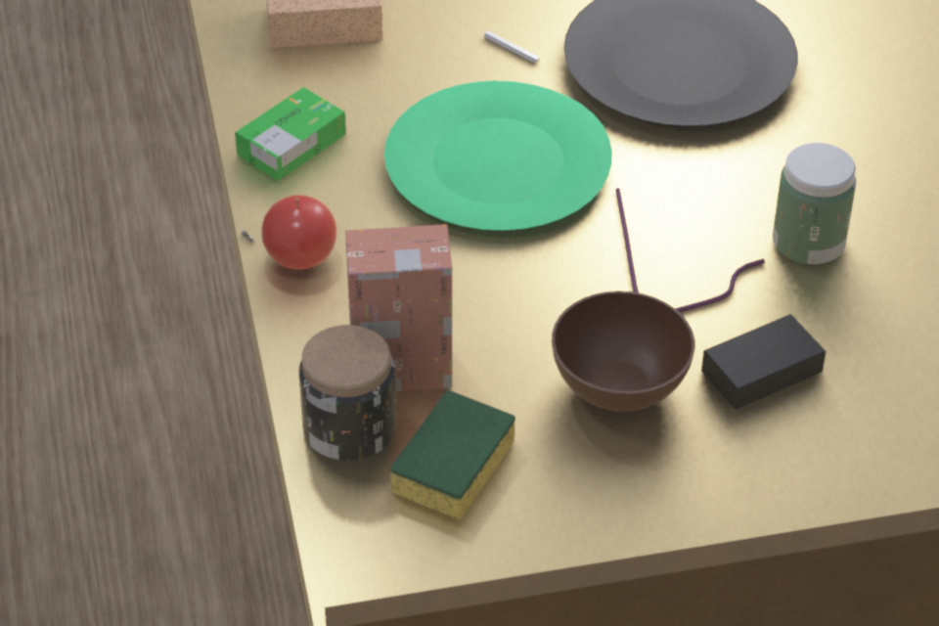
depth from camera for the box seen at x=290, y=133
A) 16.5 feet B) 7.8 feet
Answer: B
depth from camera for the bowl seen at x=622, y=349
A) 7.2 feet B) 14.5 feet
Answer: A
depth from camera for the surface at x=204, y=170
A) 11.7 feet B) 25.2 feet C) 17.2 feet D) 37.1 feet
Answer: A
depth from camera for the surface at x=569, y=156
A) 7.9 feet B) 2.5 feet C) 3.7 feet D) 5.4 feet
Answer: A
